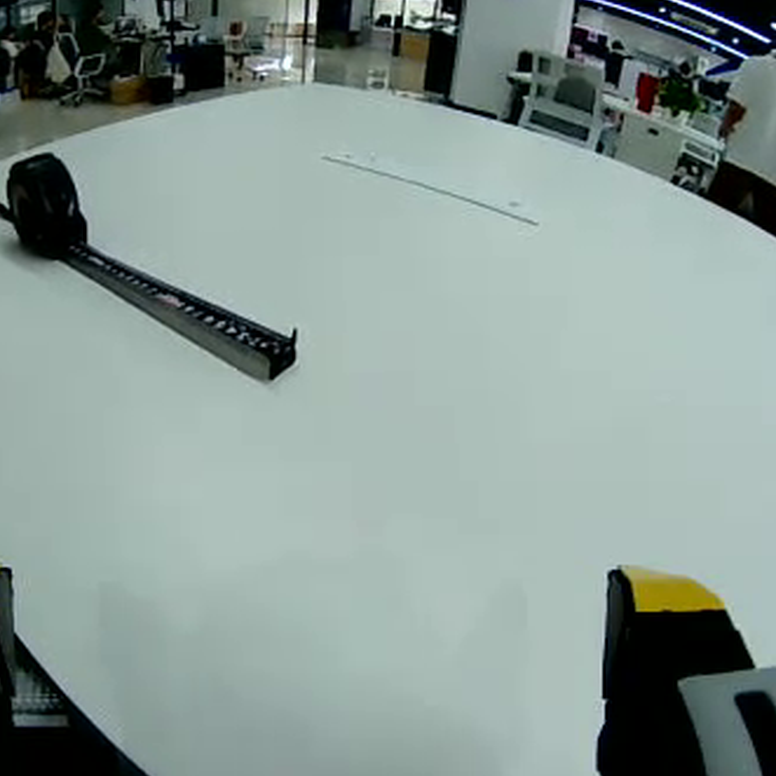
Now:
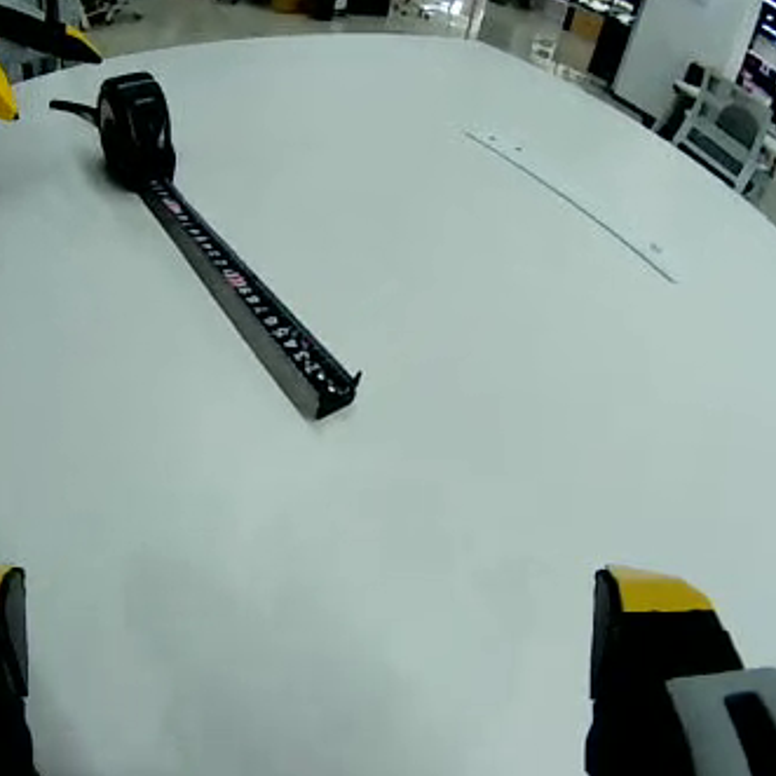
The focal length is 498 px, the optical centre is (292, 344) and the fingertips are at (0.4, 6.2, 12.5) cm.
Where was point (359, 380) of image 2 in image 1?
[296, 338]
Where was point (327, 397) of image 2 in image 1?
[274, 359]
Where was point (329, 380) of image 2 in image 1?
[273, 345]
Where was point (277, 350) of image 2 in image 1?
[221, 338]
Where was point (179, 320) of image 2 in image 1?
[121, 337]
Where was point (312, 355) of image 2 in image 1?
[252, 332]
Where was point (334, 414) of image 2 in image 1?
[283, 373]
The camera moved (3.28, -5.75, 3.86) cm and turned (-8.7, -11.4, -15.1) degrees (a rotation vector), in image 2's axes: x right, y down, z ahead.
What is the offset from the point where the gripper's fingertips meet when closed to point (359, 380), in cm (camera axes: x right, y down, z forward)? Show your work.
Match in image 1: (296, 338)
Lens distortion: small
Without the rotation = (296, 338) rotated by (8.7, 11.4, 15.1) degrees = (408, 276)
Shift in y = 276 - 380 = -104 px
Pixels from centre = 276 - 344 = -68 px
Depth = (focal length * move down - pixels from centre * move ahead) / shift = (498 * (-5.75) - (-68) * 3.86) / (-104) = (-2863.5 - (-262.48)) / (-104) = -2601.02 / (-104) = 25.0 cm
Right of the camera = (x - centre x) * depth / focal length = (359 - 292) * 25.0 / 498 = 3.4 cm
Down from the camera = (y - centre y) * depth / focal length = (380 - 344) * 25.0 / 498 = 1.8 cm
From the fingertips = (right, down, depth) - fingertips = (3.4, 1.8, 25.0) - (0.4, 6.2, 12.5) = (3.0, -4.4, 12.5) cm
Is that point where the fingertips would close? no
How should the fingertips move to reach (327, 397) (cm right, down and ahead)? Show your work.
Match in image 1: (274, 359)
Lens distortion: small
Without the rotation = (274, 359) rotated by (8.7, 11.4, 15.1) degrees = (380, 291)
Shift in y = 291 - 397 = -106 px
Pixels from centre = 291 - 344 = -53 px
Depth = (focal length * move down - pixels from centre * move ahead) / shift = (498 * (-5.75) - (-53) * 3.86) / (-106) = (-2863.5 - (-204.58)) / (-106) = -2658.92 / (-106) = 25.1 cm
Right of the camera = (x - centre x) * depth / focal length = (327 - 292) * 25.1 / 498 = 1.8 cm
Down from the camera = (y - centre y) * depth / focal length = (397 - 344) * 25.1 / 498 = 2.7 cm
From the fingertips = (right, down, depth) - fingertips = (1.8, 2.7, 25.1) - (0.4, 6.2, 12.5) = (1.4, -3.5, 12.6) cm
Is that point where the fingertips would close? no
